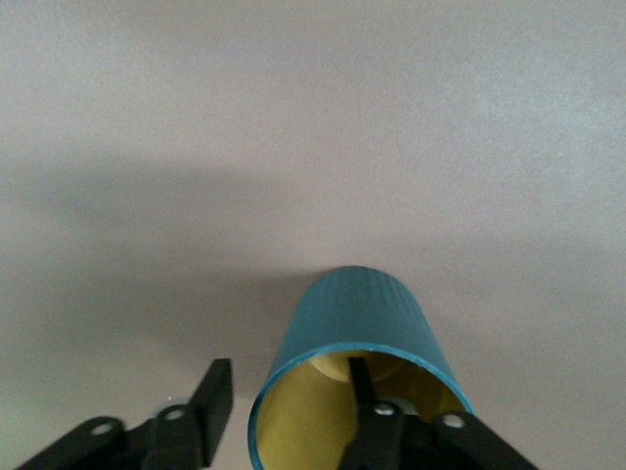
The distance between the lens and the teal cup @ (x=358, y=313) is 14.9 cm.
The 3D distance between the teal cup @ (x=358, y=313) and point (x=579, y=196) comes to 13.4 cm.
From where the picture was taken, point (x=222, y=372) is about 14.5 cm away.
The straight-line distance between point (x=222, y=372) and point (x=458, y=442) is 8.7 cm.
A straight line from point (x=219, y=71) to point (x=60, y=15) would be 8.7 cm long.
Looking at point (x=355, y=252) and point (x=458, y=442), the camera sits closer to point (x=458, y=442).
